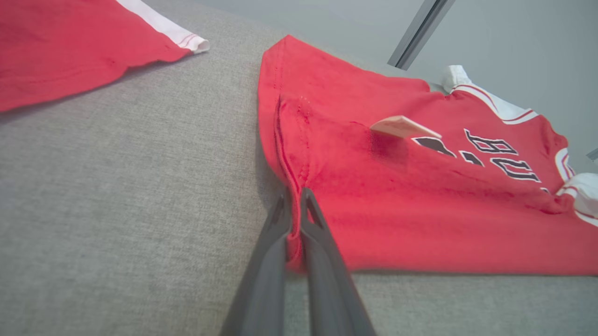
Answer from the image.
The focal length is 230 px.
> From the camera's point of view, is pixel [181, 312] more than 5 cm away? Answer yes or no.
yes
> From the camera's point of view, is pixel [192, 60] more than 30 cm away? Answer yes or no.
no
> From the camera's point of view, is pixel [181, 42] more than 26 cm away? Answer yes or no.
no
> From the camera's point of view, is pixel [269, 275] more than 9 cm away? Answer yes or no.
no
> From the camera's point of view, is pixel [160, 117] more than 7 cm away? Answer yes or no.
yes
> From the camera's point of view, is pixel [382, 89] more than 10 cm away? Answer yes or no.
yes
